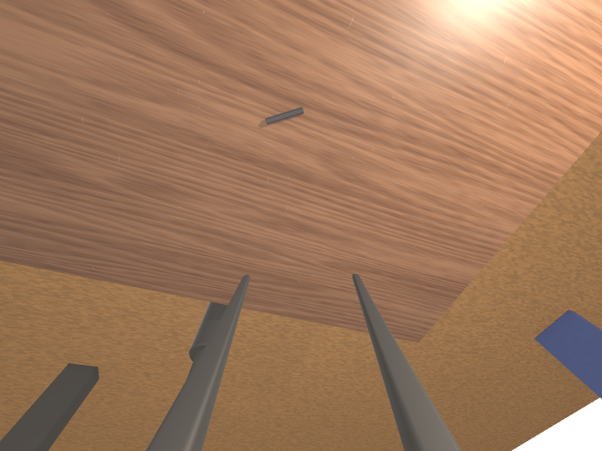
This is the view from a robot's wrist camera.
(1) please estimate depth for the spot at pixel (154,392)
I need it in centimetres.
Solution: 205 centimeters
(2) Depth estimate for the spot at pixel (78,202), please. I need it in centimetres.
Solution: 36 centimeters
(3) Which of the spot at pixel (100,248) or the spot at pixel (582,167) is the shorter distance from the camera?
Solution: the spot at pixel (100,248)
